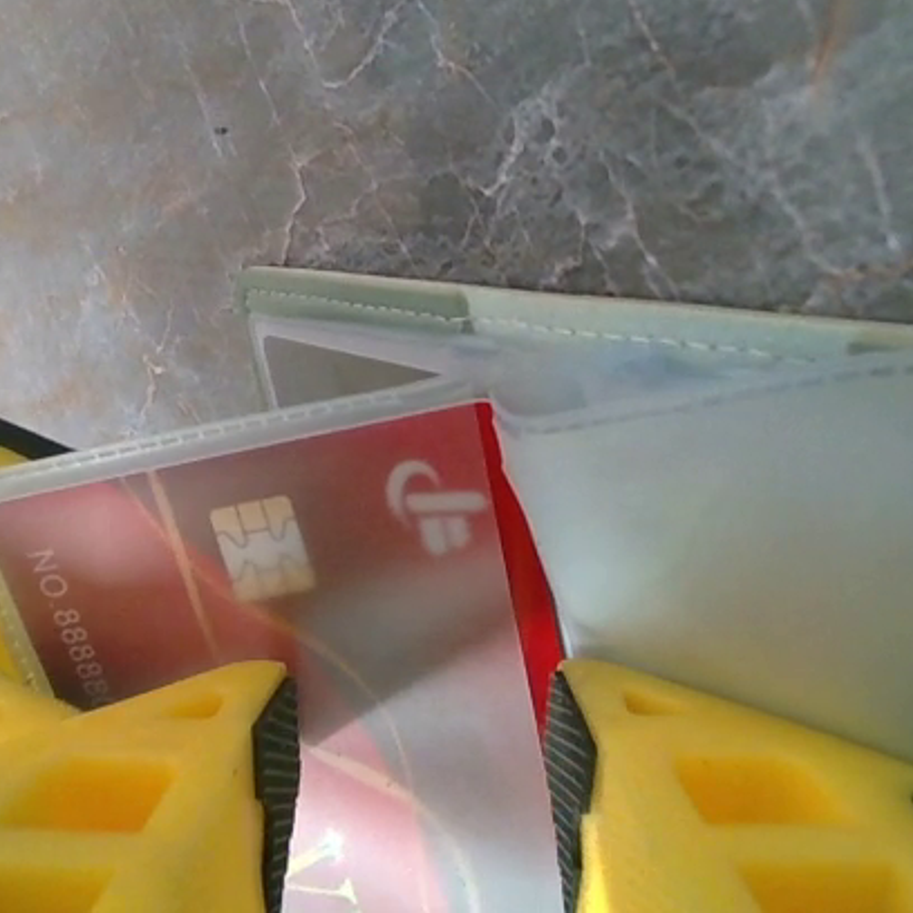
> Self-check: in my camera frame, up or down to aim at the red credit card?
Up, toward the red credit card.
